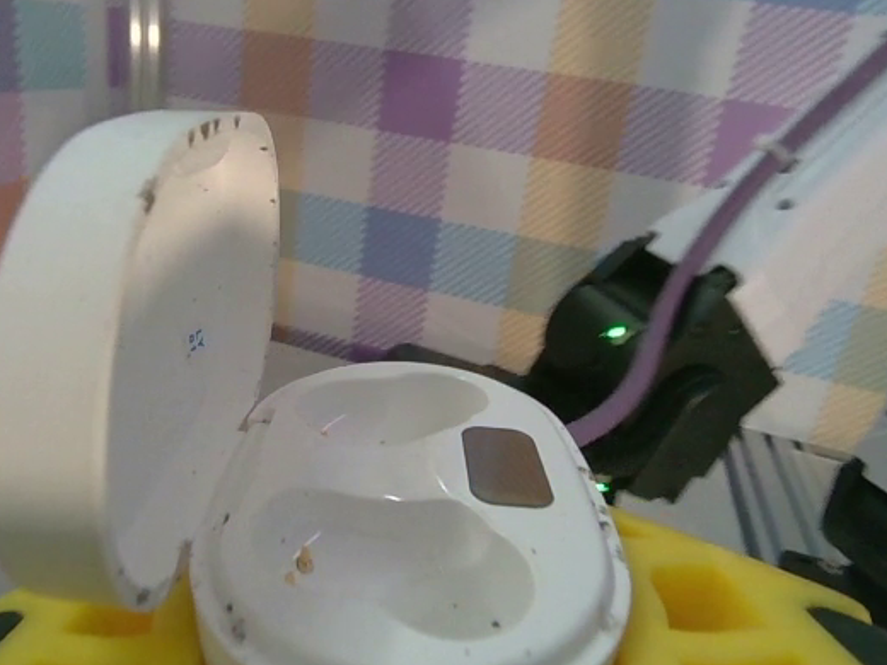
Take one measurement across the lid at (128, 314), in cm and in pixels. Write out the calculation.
Actual size ≈ 4.5 cm
Opposite edges: (85, 598), (160, 111)
Size in the image = sqrt((160 - 85)^2 + (598 - 111)^2) = 493 px
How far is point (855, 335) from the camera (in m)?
0.674
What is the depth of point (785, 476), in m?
0.652
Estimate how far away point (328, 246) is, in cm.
81.9
